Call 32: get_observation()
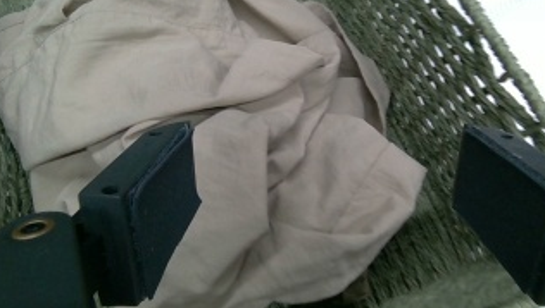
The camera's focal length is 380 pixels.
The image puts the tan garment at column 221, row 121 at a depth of 17.0cm.
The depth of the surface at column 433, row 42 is 19.5cm.
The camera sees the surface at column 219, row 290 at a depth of 15.5cm.
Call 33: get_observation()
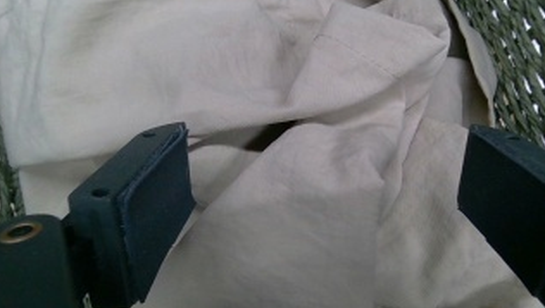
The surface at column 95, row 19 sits 13.3cm from the camera.
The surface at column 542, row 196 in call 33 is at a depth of 6.9cm.
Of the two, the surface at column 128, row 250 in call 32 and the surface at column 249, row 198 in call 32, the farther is the surface at column 249, row 198 in call 32.
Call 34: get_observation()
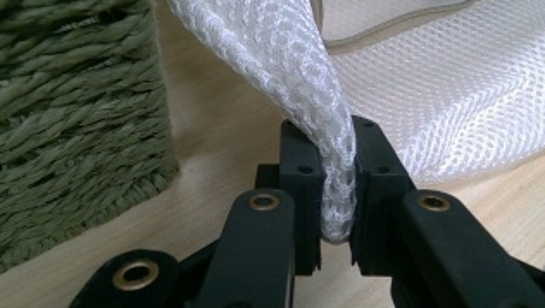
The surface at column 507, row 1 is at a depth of 17.6cm.
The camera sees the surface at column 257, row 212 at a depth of 7.3cm.
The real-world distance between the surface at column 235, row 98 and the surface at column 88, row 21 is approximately 8.7cm.
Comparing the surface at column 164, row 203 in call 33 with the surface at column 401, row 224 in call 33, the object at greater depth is the surface at column 401, row 224 in call 33.
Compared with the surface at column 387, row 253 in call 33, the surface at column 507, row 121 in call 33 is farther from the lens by 6.0cm.
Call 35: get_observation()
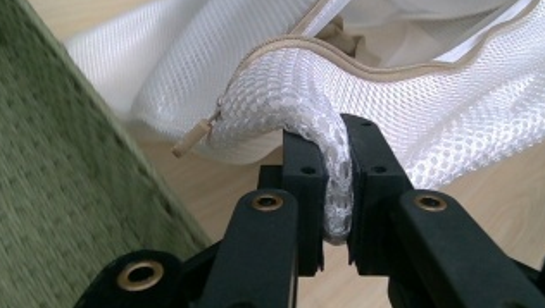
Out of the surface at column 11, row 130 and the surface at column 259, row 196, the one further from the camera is the surface at column 11, row 130.
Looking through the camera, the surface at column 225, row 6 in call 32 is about 24.1cm away.
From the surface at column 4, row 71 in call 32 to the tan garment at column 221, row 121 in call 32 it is 16.1cm.
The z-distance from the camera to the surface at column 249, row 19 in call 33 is 13.9cm.
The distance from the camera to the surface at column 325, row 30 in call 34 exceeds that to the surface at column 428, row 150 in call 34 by 2.2cm.
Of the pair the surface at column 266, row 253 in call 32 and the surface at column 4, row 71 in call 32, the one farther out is the surface at column 4, row 71 in call 32.
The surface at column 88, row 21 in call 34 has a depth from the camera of 6.0cm.
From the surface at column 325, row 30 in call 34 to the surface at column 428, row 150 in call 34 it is 6.7cm.
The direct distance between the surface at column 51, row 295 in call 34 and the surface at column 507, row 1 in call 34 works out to 22.4cm.
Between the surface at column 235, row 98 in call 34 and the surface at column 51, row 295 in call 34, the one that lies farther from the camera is the surface at column 235, row 98 in call 34.
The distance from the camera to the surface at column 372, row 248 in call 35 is 8.6cm.
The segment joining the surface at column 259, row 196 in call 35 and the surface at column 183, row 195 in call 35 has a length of 26.7cm.
